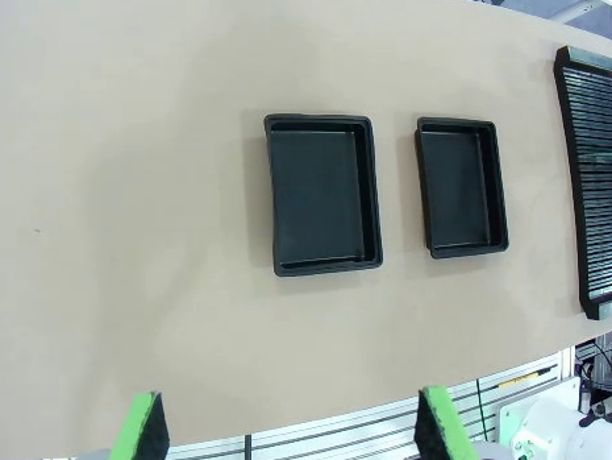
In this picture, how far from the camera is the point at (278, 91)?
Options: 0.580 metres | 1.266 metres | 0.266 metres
0.580 metres
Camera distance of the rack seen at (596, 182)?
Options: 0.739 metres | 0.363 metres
0.739 metres
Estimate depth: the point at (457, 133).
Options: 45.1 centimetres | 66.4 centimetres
66.4 centimetres
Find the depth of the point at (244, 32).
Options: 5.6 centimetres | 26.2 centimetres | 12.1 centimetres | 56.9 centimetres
56.9 centimetres
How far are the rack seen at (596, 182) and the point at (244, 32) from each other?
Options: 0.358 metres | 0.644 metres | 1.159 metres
0.644 metres
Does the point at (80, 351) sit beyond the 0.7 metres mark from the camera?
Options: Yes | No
No
